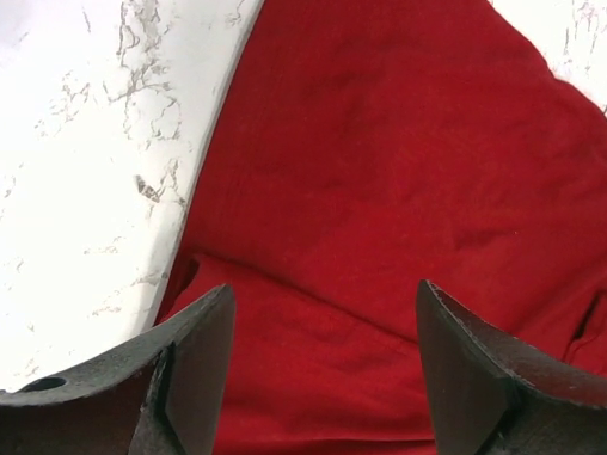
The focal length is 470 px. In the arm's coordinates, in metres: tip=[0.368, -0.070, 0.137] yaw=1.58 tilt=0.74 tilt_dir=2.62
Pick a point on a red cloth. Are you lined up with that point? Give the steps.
Red cloth: pixel (399, 141)
Where the gripper would land, going straight down: (231, 221)
Offset right in the image ≈ 0.104 m
Offset up in the image ≈ 0.040 m
Image right, in the arm's axes = (cos(yaw), sin(yaw)) = (cos(1.58), sin(1.58)) = (-0.009, 1.000)
Image up, in the arm's axes = (-sin(yaw), cos(yaw)) = (-1.000, -0.009)
Move = offset right × image right + offset up × image up = 0.104 × (-0.009, 1.000) + 0.040 × (-1.000, -0.009) = (-0.041, 0.104) m
Goal = tip + move = (0.368, -0.070) + (-0.041, 0.104) = (0.327, 0.034) m
Length of the move = √((-0.041)² + 0.104²) = 0.112 m
Lined up (within 0.02 m)? 0.112 ≥ 0.02, so no
